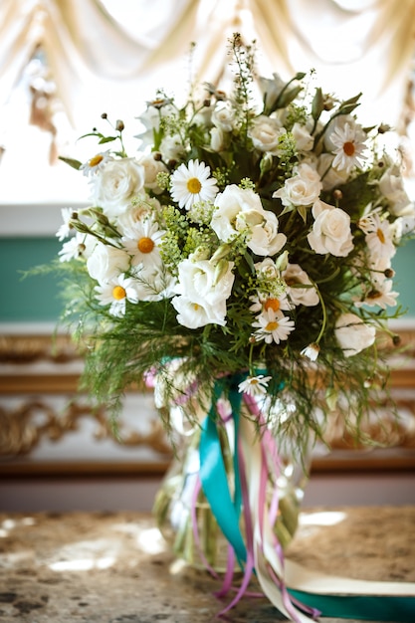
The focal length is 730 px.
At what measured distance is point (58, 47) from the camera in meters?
1.41

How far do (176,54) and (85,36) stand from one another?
0.18 m

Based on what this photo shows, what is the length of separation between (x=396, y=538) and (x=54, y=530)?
23.5 inches

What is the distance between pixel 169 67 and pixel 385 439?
853 millimetres

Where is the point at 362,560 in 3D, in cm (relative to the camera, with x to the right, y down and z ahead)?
(25, 40, 116)

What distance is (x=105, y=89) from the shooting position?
141 centimetres

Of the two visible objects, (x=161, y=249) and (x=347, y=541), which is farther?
(x=347, y=541)

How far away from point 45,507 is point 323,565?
62 cm

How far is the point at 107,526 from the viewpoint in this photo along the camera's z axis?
131 centimetres

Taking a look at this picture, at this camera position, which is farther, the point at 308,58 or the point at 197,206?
the point at 308,58

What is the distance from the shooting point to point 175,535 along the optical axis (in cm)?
112

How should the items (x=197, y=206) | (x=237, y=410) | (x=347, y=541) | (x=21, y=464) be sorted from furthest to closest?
(x=21, y=464), (x=347, y=541), (x=237, y=410), (x=197, y=206)

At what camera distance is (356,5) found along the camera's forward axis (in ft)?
4.53

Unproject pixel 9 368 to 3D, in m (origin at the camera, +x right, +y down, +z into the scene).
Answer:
(-0.40, 0.12, 1.49)

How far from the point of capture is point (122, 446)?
149cm

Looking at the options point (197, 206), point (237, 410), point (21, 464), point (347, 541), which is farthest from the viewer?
point (21, 464)

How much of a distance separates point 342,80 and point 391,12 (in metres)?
0.16

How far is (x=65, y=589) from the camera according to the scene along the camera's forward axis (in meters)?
1.04

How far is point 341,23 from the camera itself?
138 cm

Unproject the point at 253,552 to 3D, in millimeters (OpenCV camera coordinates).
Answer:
(64, 338, 1018)

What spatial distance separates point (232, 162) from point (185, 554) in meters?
0.59

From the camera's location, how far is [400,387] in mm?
1480

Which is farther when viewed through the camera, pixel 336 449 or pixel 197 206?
pixel 336 449
